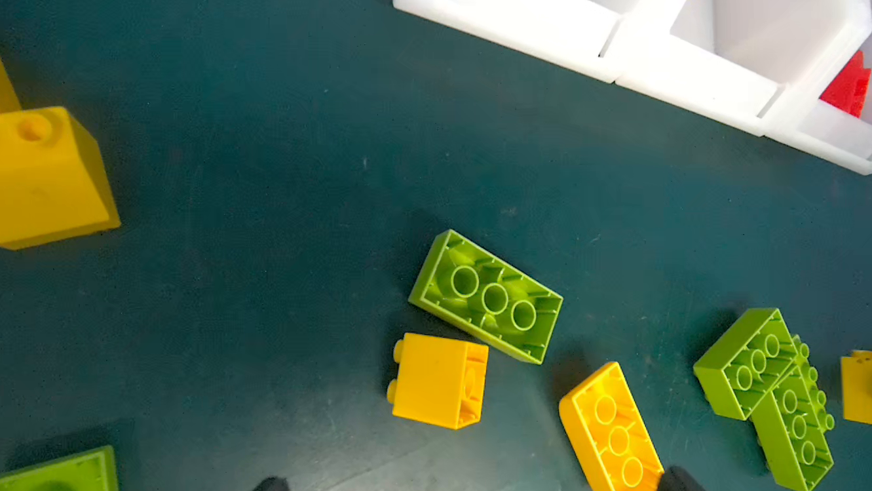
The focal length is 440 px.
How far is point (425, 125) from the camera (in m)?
0.215
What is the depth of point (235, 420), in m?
0.168
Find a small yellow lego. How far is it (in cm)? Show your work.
Position in the image: (608, 435)
Edge pixels: (579, 460), (647, 431)
Apparent span = √((647 − 579)² + (460 − 431)²) = 74 px
True span ≈ 3.8 cm
Distance from the camera = focal length × true span ÷ apparent span = 440 × 3.8 ÷ 74 = 22.6 cm
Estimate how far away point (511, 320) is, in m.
0.197
